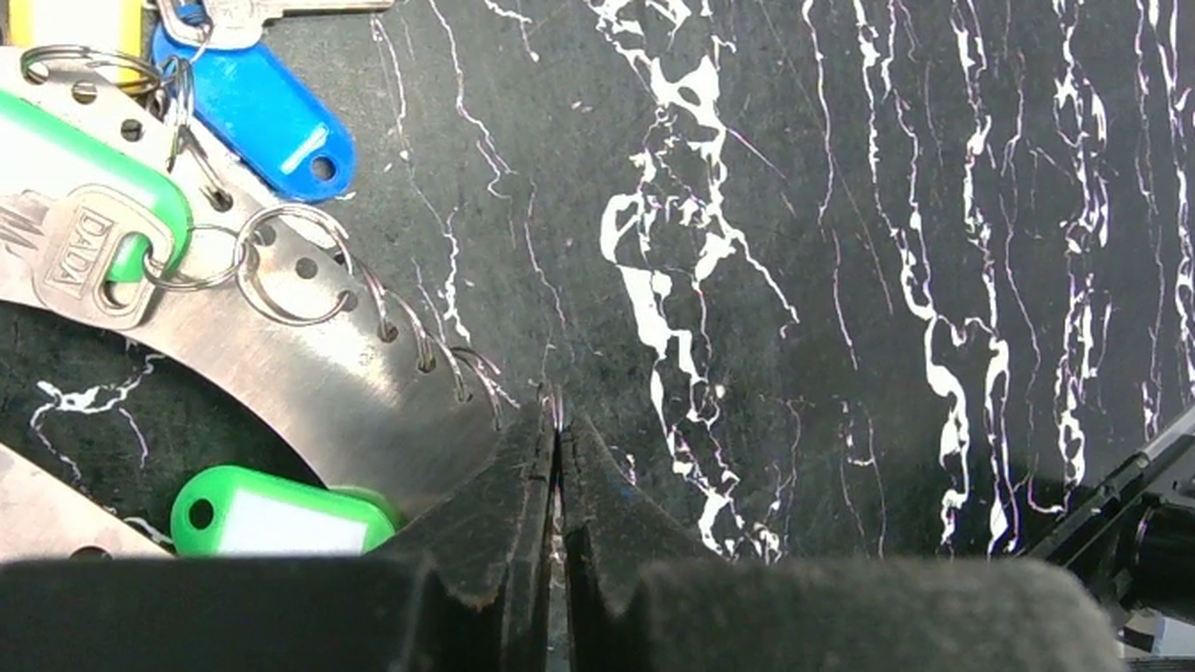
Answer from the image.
(1) Hooking the blue-tagged key at (258, 111) and towing it rightward across the picture would take it which way, toward the centre or away from the centre?
Solution: Toward the centre.
(2) Dragging the green-tagged key at (249, 512) to the left in the image: toward the centre or away from the centre?
Solution: Away from the centre.
